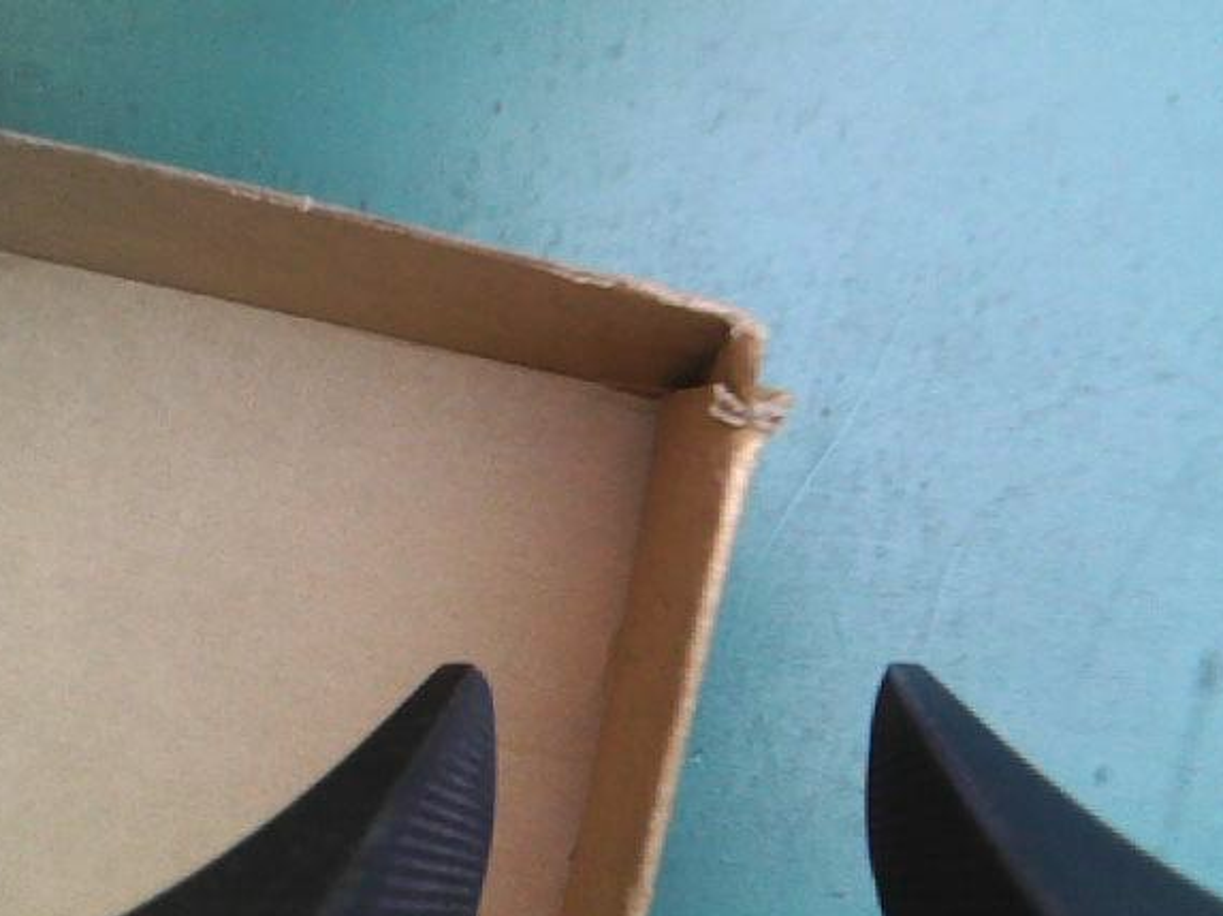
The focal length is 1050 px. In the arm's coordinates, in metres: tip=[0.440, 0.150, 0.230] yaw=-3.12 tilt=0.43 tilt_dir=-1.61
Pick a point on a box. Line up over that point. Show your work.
Box: pixel (319, 453)
Going straight down, the gripper lands at: (660, 661)
Error right in the picture ≈ -0.083 m
Error up in the picture ≈ 0.041 m
Picture right, in the arm's axes = (cos(yaw), sin(yaw)) = (cos(-3.12), sin(-3.12)) = (-1.000, -0.022)
Picture up, in the arm's axes = (-sin(yaw), cos(yaw)) = (0.022, -1.000)
Move = error right × picture right + error up × picture up = -0.083 × (-1.000, -0.022) + 0.041 × (0.022, -1.000) = (0.084, -0.039) m
Goal = tip + move = (0.440, 0.150) + (0.084, -0.039) = (0.524, 0.111) m
Distance to move = √(0.084² + (-0.039)²) = 0.093 m
Lined up before moving (within 0.02 m)? 0.093 ≥ 0.02, so no
